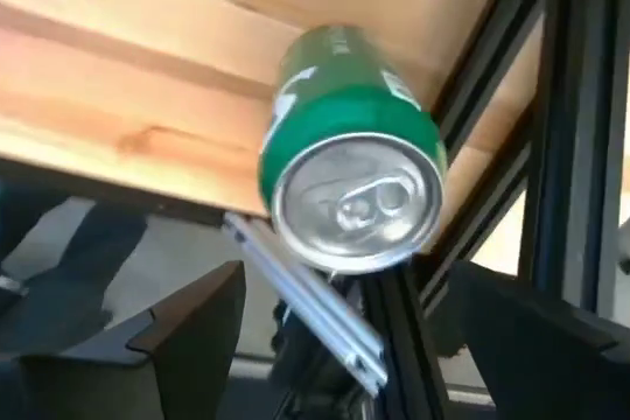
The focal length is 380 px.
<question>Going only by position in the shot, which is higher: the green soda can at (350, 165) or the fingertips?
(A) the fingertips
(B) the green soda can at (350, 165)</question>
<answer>(B) the green soda can at (350, 165)</answer>
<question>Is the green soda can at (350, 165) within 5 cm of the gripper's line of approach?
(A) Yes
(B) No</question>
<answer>(A) Yes</answer>
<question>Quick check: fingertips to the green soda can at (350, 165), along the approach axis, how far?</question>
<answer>0.013 m</answer>
